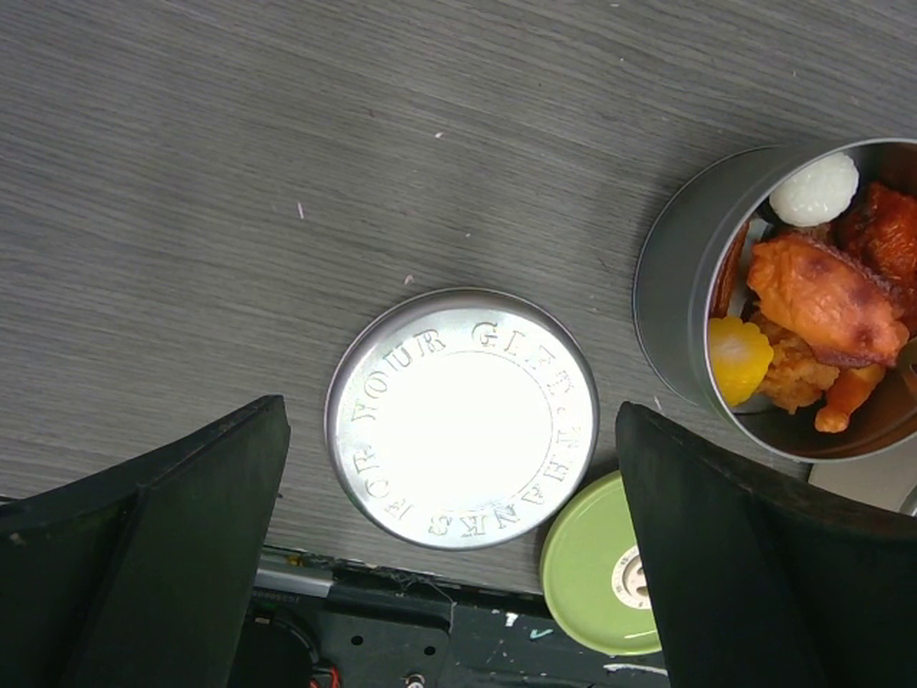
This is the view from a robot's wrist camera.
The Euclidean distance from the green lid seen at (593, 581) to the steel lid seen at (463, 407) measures 5.0 inches.
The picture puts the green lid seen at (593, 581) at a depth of 11.8 inches.
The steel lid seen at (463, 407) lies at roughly 10.4 inches from the camera.
